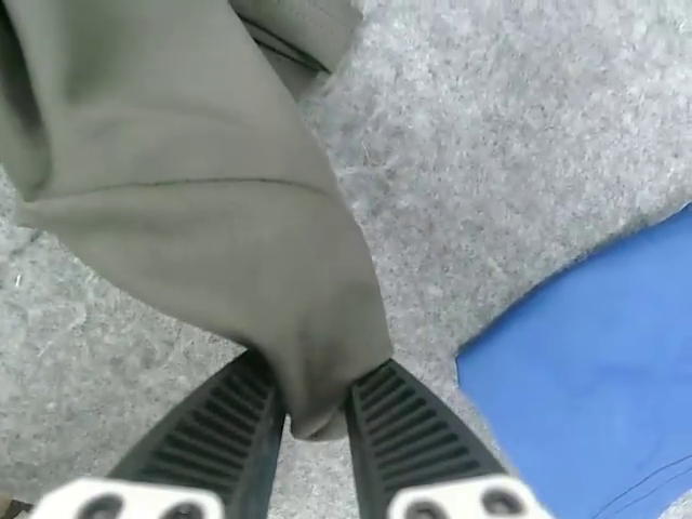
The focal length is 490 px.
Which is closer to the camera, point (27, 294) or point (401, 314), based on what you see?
point (27, 294)

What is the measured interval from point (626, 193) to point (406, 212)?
0.406 ft

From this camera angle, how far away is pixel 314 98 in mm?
210

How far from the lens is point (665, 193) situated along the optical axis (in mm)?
266

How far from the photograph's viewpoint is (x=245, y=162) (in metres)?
0.138

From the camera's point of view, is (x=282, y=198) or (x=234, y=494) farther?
(x=282, y=198)

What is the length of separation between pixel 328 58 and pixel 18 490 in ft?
0.754

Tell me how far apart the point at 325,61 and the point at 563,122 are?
4.82 inches

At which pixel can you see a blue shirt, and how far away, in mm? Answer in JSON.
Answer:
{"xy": [584, 357], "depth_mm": 251}

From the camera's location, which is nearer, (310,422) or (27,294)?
(310,422)

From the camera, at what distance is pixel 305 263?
13.3cm

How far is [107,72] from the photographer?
0.141 metres

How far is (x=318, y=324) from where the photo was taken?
12.8 centimetres

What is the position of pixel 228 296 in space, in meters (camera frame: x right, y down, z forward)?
(-0.030, 0.011, 0.132)

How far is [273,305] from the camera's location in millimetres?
130

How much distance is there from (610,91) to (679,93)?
4.4 cm

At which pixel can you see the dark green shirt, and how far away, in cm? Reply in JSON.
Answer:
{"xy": [183, 163], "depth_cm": 13.7}

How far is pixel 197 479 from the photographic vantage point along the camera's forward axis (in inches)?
3.17

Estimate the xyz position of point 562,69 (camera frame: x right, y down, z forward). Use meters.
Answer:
(0.106, -0.089, 0.236)
